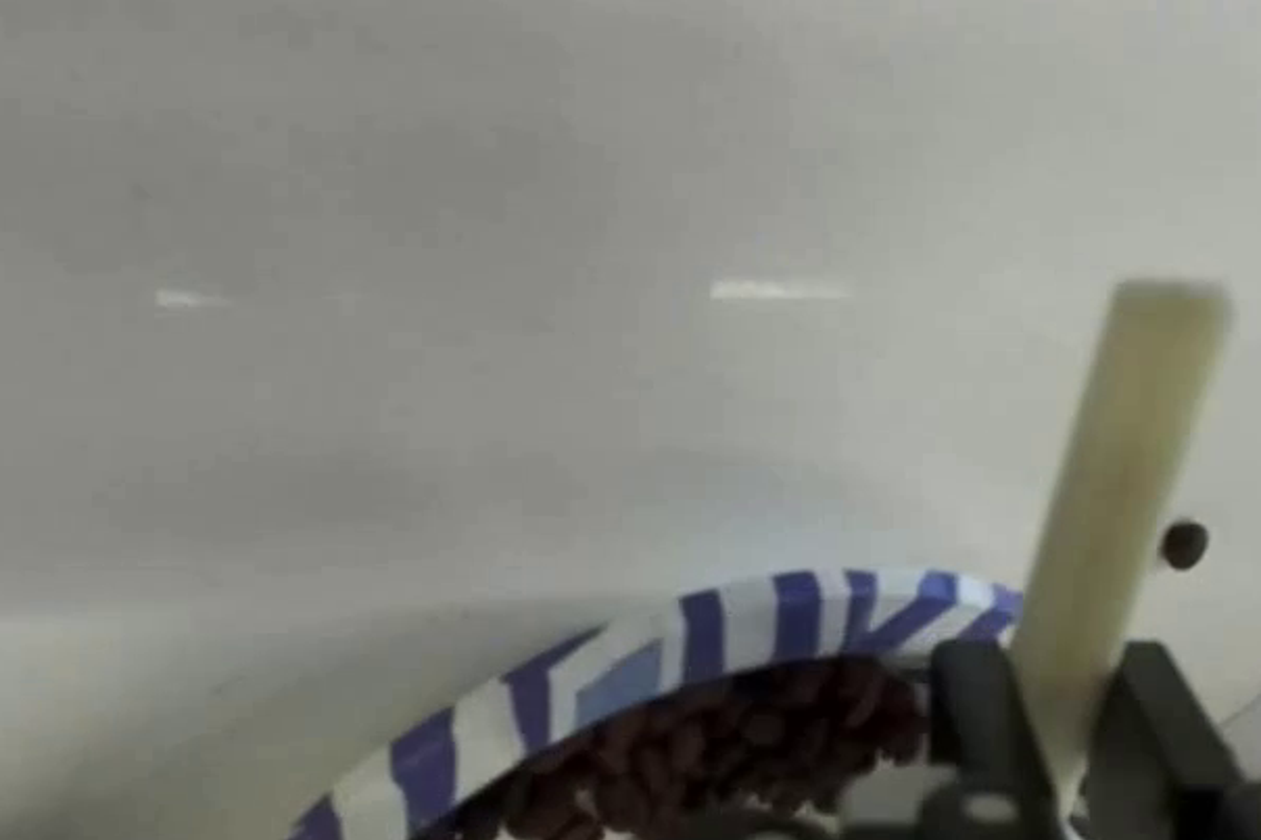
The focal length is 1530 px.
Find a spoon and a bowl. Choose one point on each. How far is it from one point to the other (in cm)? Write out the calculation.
Spoon: pixel (1124, 460), depth ≈ 14.9 cm
Bowl: pixel (426, 772), depth ≈ 15.8 cm
Offset in the image plane ≈ 7.7 cm
Depth offset = 15.8 - 14.9 = 0.9 cm
Distance = √(offset in the image plane² + depth offset²) = √(7.7² + 0.9²) = 7.8 cm
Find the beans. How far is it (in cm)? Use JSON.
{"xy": [685, 749], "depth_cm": 21.3}
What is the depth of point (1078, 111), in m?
0.19
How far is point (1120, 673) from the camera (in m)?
0.16
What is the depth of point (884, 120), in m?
0.18
